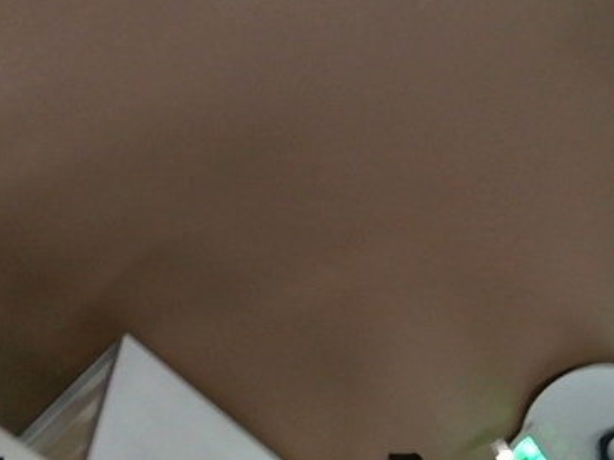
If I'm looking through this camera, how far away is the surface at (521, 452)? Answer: around 73.5 cm
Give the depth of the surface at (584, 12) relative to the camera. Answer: around 59.9 cm
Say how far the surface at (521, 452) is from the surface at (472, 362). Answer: around 11.9 cm
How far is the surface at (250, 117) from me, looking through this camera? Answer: around 59.6 cm
